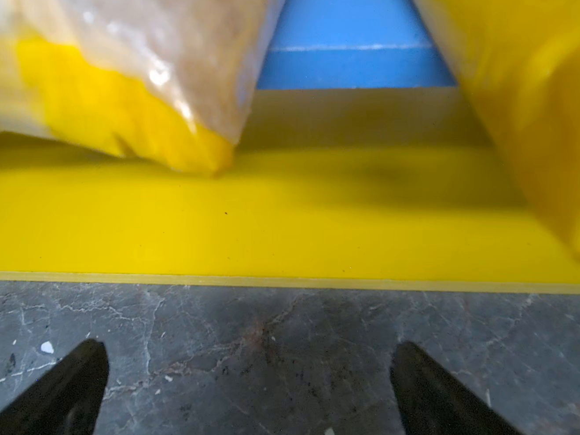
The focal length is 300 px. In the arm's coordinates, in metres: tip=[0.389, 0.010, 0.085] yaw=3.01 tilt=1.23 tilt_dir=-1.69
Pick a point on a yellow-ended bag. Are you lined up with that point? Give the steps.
Yellow-ended bag: at (74, 80)
Going straight down, the gripper lands at: (246, 353)
Error right in the picture ≈ -0.020 m
Error up in the picture ≈ 0.009 m
Picture right, in the arm's axes = (cos(yaw), sin(yaw)) = (cos(3.01), sin(3.01)) = (-0.991, 0.131)
Picture up, in the arm's axes = (-sin(yaw), cos(yaw)) = (-0.131, -0.991)
Move = error right · picture right + error up · picture up = -0.020 · (-0.991, 0.131) + 0.009 · (-0.131, -0.991) = (0.019, -0.012) m
New position = tip + move = (0.389, 0.010) + (0.019, -0.012) = (0.408, -0.002) m
Distance to move = √(0.019² + (-0.012)²) = 0.022 m
Lined up (within 0.02 m)? 0.022 ≥ 0.02, so no
